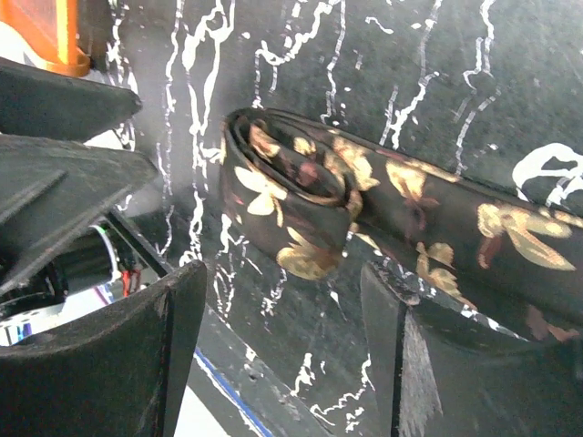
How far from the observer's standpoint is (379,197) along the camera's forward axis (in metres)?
0.17

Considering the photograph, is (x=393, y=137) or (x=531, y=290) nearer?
(x=531, y=290)

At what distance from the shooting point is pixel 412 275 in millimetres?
181

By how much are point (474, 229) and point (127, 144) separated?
1.010ft

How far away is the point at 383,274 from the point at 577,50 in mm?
92

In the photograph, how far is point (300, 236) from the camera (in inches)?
5.87

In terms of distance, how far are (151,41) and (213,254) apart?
0.523 ft

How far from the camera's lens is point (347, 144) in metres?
0.18

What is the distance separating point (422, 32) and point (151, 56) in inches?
8.27

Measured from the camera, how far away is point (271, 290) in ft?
0.85

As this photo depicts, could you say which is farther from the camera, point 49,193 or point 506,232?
point 49,193

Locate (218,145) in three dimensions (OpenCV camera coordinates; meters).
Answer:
(-0.048, -0.048, 0.260)

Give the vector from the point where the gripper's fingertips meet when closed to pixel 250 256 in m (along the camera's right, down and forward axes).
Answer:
(-0.023, 0.006, 0.117)

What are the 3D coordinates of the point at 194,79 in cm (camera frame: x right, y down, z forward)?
(-6.3, -9.1, 26.0)

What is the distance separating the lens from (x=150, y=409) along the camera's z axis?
9.4cm

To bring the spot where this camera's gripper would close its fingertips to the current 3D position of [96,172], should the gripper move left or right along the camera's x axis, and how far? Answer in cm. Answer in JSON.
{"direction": "left", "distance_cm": 7.7}

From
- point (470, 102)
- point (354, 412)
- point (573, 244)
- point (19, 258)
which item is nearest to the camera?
point (573, 244)

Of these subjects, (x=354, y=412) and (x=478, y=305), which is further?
(x=354, y=412)

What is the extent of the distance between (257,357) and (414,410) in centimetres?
22.9

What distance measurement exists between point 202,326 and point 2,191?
221 millimetres

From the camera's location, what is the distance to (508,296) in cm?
14.2

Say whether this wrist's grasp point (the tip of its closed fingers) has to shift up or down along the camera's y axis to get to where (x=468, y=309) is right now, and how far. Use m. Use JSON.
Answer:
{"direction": "down", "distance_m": 0.020}

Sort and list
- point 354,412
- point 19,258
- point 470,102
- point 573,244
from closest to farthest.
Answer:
point 573,244 < point 470,102 < point 19,258 < point 354,412

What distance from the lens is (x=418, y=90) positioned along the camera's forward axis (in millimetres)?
158

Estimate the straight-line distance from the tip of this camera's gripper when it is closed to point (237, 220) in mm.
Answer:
34

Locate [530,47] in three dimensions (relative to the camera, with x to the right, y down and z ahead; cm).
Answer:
(7.9, -5.6, 12.7)

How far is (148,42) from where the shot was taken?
11.32 inches
